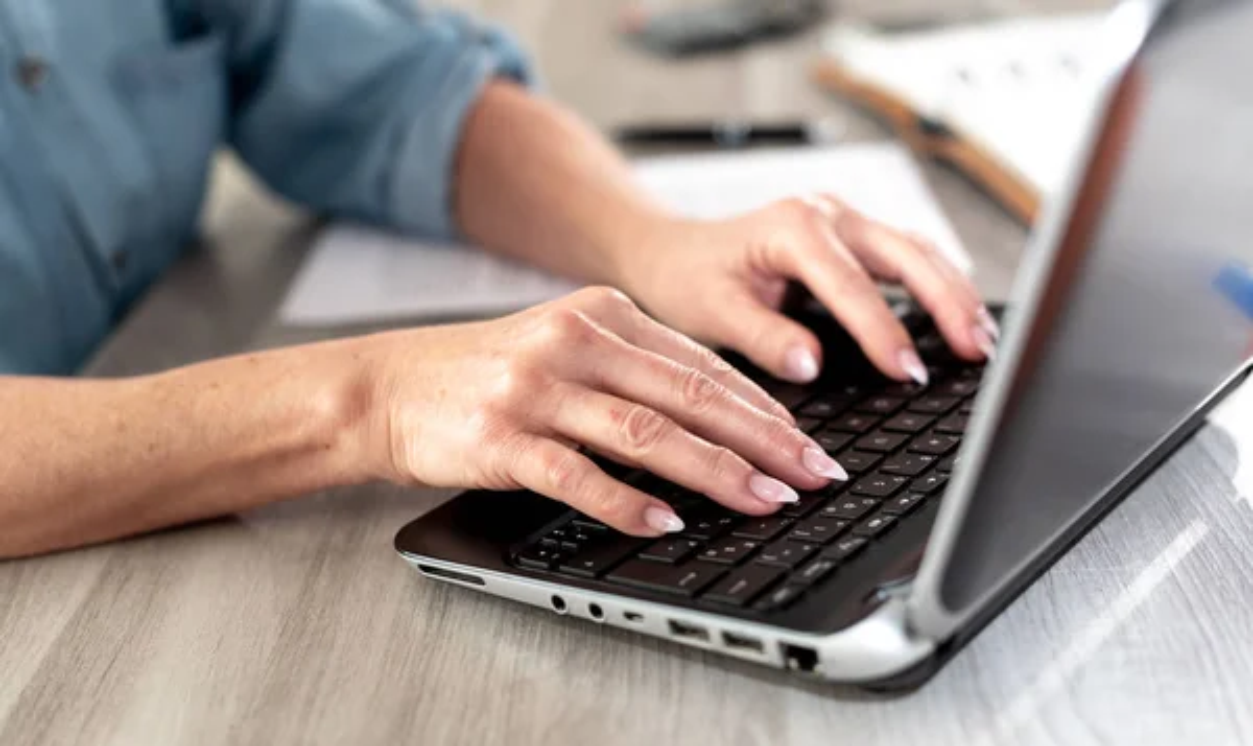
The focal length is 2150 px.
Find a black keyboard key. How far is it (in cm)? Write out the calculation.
Location: (667, 575)
Edges: (610, 575), (719, 577)
Apparent span = √((719 - 610)² + (577 - 575)²) = 109 px
Physical span ≈ 3.5 cm
Depth = focal length × physical span / apparent span = 2150 × 3.5 / 109 = 69.0 cm
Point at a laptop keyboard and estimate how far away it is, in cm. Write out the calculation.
Location: (805, 529)
Edges: (525, 567), (967, 416)
Apparent span = √((967 - 525)² + (567 - 416)²) = 467 px
Physical span ≈ 15.5 cm
Depth = focal length × physical span / apparent span = 2150 × 15.5 / 467 = 71.4 cm
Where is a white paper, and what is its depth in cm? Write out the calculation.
Location: (681, 182)
Edges: (287, 301), (919, 176)
Apparent span = √((919 - 287)² + (301 - 176)²) = 644 px
Physical span ≈ 30.8 cm
Depth = focal length × physical span / apparent span = 2150 × 30.8 / 644 = 102.8 cm
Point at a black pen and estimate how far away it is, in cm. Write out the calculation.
Location: (729, 134)
Edges: (615, 134), (840, 132)
Apparent span = √((840 - 615)² + (134 - 132)²) = 225 px
Physical span ≈ 11.8 cm
Depth = focal length × physical span / apparent span = 2150 × 11.8 / 225 = 112.8 cm
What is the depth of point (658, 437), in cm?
73.1
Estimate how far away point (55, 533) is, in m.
0.784
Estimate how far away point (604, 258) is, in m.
0.969
